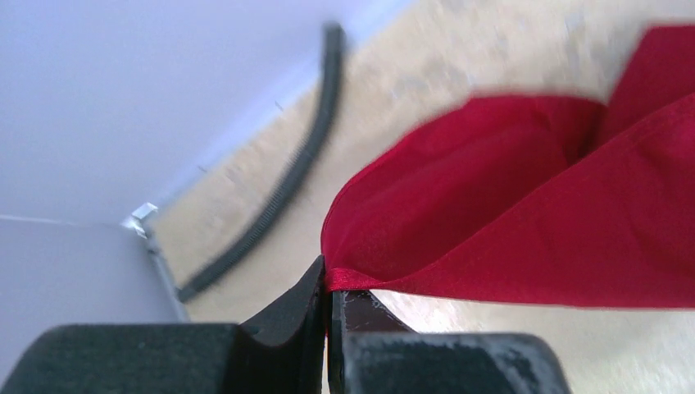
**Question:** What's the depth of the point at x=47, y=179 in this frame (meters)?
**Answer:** 0.386 m or so.

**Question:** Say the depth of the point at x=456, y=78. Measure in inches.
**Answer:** About 15.0 in.

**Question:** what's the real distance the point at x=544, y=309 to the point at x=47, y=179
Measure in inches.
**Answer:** About 21.0 in, straight-line.

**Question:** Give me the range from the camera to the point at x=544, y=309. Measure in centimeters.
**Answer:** Roughly 32.2 cm.

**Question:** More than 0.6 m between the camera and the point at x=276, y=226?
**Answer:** No.

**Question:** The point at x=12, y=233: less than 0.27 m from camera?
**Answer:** No.

